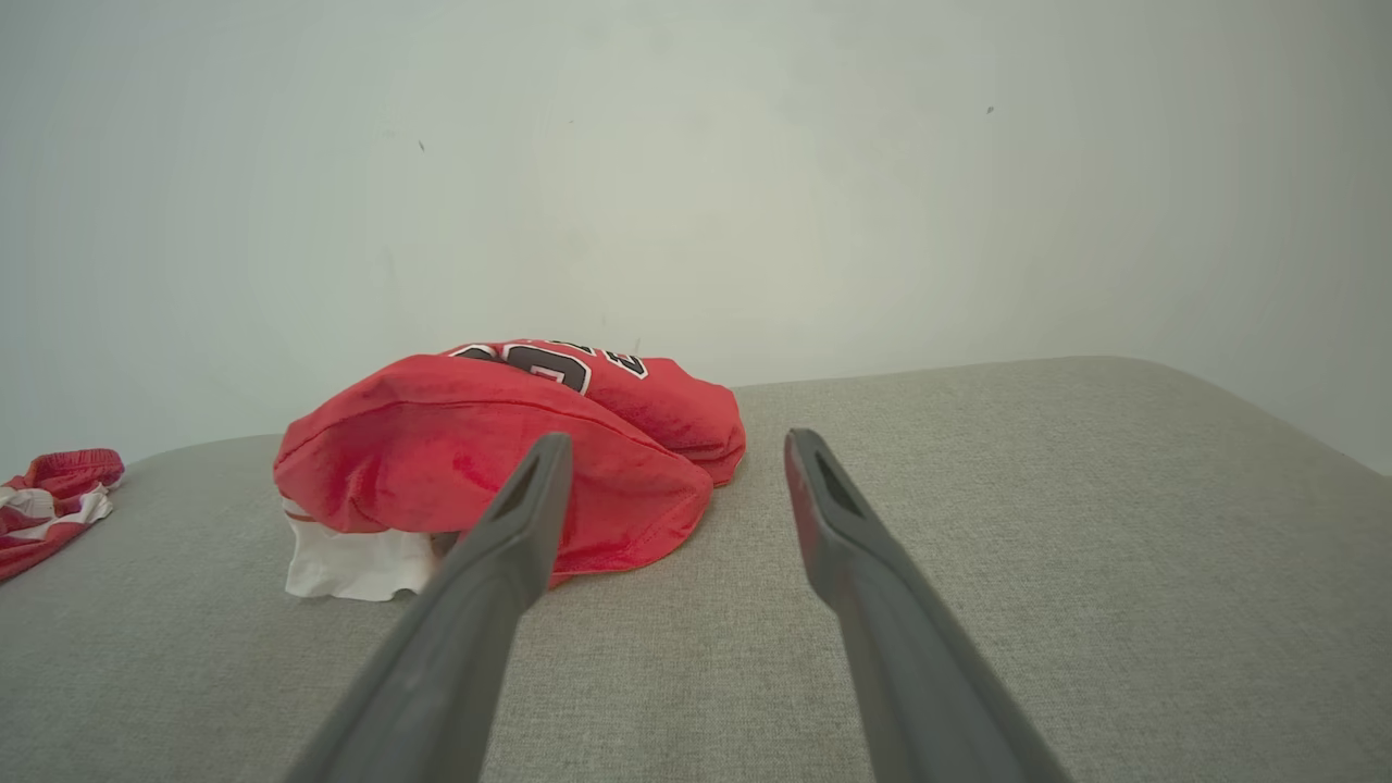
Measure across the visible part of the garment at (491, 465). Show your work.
True size ≈ 23.2 cm
Edges: (279, 487), (743, 439)
Apparent size = √((743 - 279)² + (487 - 439)²) = 466 px
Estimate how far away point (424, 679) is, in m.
0.061
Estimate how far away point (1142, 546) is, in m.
0.249
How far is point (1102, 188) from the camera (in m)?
0.529
